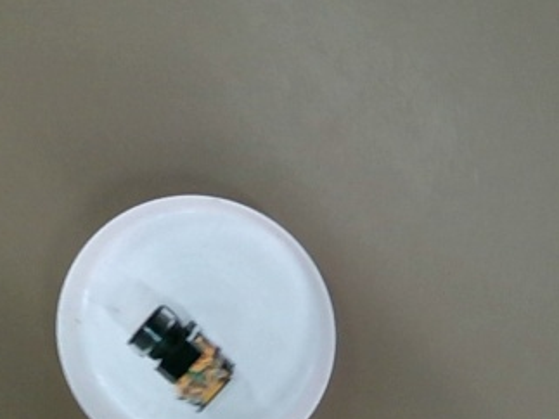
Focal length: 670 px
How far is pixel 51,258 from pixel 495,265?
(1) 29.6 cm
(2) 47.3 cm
(1)
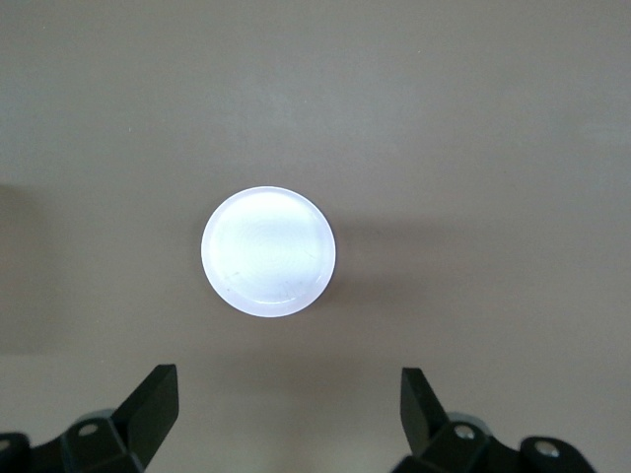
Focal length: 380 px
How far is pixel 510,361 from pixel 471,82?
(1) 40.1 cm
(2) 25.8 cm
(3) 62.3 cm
(1)
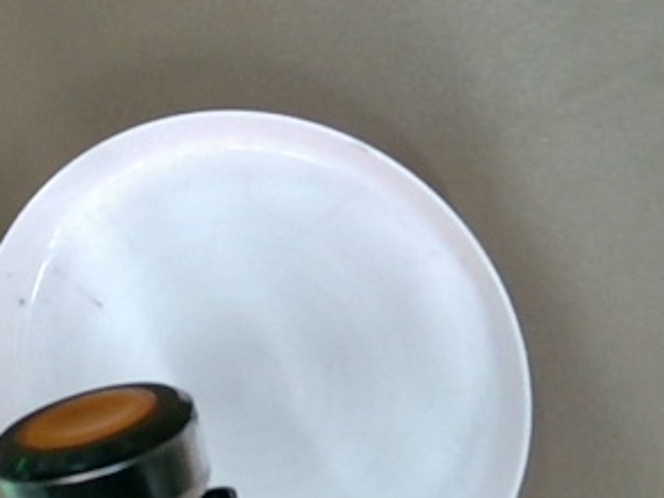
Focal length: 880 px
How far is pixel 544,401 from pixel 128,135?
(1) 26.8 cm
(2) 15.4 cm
(2)
